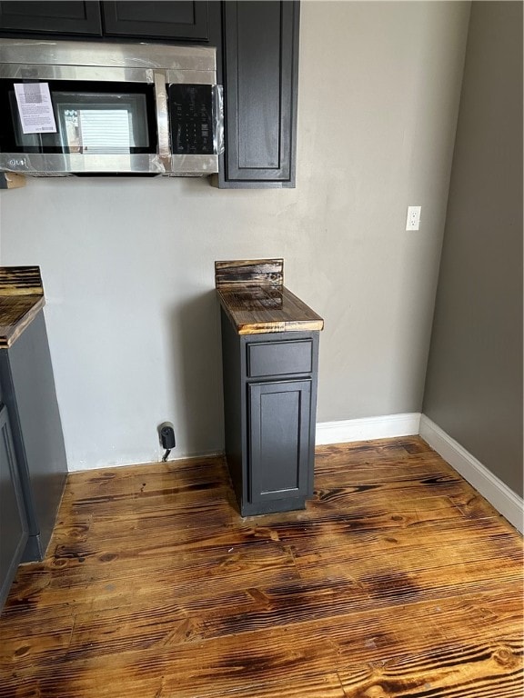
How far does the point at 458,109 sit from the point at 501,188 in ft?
1.67

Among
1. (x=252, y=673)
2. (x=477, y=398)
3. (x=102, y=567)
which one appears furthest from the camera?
(x=477, y=398)

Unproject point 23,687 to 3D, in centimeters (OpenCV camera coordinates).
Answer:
(-69, 98, 140)

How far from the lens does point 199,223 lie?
218 centimetres

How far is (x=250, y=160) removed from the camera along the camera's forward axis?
1.91m

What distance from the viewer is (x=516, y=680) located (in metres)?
1.43

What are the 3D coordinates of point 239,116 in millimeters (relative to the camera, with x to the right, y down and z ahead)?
(-85, -886, 1849)

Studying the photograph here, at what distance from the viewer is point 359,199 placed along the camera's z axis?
231 cm

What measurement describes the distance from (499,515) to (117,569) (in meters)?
1.61

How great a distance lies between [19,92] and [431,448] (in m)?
2.45

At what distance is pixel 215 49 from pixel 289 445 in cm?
152

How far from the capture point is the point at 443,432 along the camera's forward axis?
2.56 meters

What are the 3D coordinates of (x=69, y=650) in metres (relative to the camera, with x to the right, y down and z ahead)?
(-0.60, 0.94, 1.52)

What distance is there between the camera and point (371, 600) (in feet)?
5.56

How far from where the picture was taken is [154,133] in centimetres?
171

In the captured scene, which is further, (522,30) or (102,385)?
(102,385)

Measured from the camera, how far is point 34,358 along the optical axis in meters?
1.94

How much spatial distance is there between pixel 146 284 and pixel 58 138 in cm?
72

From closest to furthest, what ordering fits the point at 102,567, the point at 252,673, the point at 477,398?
the point at 252,673 < the point at 102,567 < the point at 477,398

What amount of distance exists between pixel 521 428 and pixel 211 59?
1849 millimetres

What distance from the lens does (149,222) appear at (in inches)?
84.1

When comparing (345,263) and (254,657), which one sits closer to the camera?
(254,657)

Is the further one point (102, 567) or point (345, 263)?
point (345, 263)
